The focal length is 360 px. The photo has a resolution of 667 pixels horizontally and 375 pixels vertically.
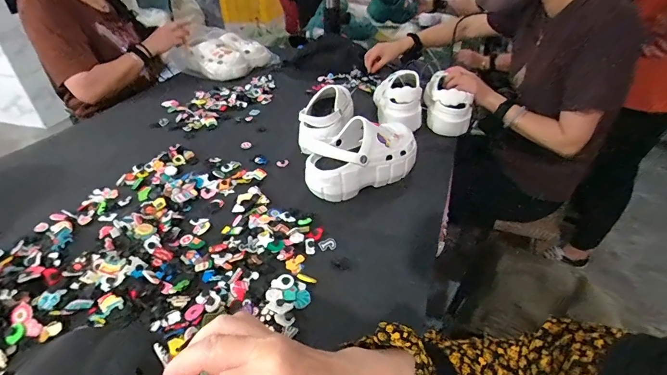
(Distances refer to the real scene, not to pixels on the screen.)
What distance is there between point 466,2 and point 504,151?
1.854 metres

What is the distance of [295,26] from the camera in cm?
272.9

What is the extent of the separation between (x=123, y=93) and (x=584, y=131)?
4.177ft

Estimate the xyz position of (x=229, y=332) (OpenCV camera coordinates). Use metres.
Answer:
(-0.073, 0.103, 0.256)

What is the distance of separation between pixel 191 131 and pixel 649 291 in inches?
71.47

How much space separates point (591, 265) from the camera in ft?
4.980

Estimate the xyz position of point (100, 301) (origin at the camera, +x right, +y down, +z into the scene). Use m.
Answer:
(-0.327, 0.160, 0.509)

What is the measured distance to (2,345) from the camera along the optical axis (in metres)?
0.451

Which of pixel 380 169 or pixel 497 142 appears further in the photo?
pixel 497 142

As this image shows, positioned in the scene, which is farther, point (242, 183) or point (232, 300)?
point (242, 183)

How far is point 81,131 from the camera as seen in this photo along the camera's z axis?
103.1 cm

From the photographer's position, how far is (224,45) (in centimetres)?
131.7

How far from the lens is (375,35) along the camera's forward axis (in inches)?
86.25

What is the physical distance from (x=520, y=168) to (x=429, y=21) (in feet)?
4.900

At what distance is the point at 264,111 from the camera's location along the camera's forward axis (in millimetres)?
1041

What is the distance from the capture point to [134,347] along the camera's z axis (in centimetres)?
26.3

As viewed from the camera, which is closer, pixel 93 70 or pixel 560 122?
pixel 560 122

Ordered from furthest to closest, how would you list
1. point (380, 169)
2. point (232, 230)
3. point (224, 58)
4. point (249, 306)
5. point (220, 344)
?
point (224, 58) → point (380, 169) → point (232, 230) → point (249, 306) → point (220, 344)

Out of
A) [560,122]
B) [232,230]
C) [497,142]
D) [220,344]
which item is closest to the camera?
[220,344]

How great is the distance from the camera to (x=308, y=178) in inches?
26.60

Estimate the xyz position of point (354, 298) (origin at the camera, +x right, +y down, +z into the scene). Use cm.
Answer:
(3.1, 16.3, 53.1)

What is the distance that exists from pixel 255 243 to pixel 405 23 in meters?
1.825

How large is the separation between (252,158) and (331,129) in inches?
8.26
